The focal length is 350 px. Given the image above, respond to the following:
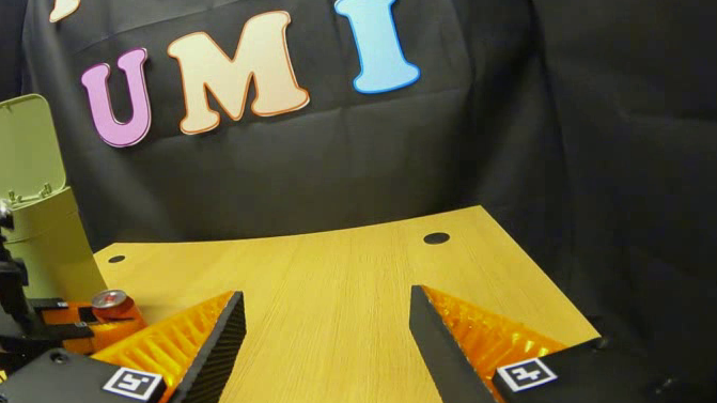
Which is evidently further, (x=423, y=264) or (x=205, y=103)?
(x=205, y=103)

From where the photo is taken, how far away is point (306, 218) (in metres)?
0.888

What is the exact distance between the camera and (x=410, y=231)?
79.1 cm

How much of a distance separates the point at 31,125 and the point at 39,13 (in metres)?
0.930

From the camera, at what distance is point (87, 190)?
36.71 inches

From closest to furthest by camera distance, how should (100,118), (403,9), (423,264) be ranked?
(423,264)
(403,9)
(100,118)

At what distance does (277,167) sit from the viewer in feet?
2.808

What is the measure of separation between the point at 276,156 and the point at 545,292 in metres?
0.684

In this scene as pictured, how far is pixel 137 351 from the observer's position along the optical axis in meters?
0.090

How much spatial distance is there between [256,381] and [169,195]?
737mm

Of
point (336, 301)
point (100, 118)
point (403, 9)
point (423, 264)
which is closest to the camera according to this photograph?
point (336, 301)

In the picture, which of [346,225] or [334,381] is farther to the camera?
[346,225]

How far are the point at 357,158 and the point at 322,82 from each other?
22.5cm

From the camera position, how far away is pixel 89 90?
83.2 cm

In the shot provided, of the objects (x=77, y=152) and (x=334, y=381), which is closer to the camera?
(x=334, y=381)

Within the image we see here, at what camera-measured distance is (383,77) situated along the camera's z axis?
787mm

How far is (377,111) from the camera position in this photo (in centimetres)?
80.4

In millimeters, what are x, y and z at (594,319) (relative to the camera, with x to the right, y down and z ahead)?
(715, 415, 818)

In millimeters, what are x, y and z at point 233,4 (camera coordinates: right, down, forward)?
(-326, -600, 766)

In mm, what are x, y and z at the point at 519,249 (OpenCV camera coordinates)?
(299, 105, 598)

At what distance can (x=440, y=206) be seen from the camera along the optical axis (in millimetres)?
865

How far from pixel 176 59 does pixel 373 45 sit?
0.541 m

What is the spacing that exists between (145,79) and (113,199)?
0.451 meters
